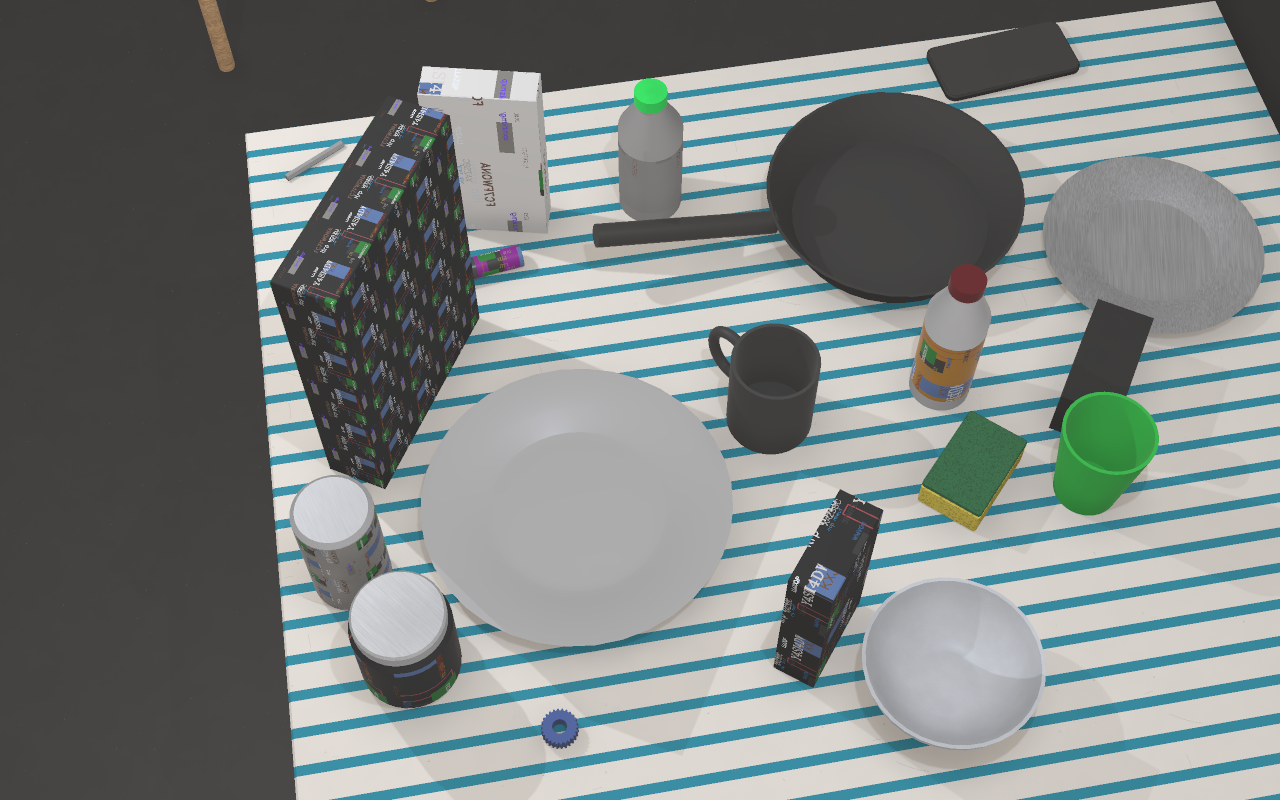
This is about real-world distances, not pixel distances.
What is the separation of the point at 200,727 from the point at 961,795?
132.2 centimetres

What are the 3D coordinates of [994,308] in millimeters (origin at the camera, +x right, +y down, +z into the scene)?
(327, -84, 1577)

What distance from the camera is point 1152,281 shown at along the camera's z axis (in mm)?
1587

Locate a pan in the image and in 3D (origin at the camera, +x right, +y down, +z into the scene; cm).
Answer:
(874, 198), at (22.4, -19.3, 163.8)

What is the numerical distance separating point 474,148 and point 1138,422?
61.9 cm

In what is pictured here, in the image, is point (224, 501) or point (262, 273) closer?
point (262, 273)

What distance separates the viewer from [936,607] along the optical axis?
1396 mm

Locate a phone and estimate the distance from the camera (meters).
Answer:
(1002, 61), 1.721 meters

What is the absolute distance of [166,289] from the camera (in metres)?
2.72

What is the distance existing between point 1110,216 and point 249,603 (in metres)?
1.37

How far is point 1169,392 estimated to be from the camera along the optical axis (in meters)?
1.53

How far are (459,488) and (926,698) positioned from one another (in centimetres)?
42.9

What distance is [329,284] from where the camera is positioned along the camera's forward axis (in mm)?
1246

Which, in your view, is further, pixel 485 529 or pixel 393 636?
pixel 485 529

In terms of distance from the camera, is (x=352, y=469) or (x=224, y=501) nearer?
(x=352, y=469)

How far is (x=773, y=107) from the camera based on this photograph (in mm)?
1702

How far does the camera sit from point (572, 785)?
52.93 inches

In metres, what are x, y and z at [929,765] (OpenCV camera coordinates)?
(0.229, 0.289, 1.352)

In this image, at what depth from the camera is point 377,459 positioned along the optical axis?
4.708 ft
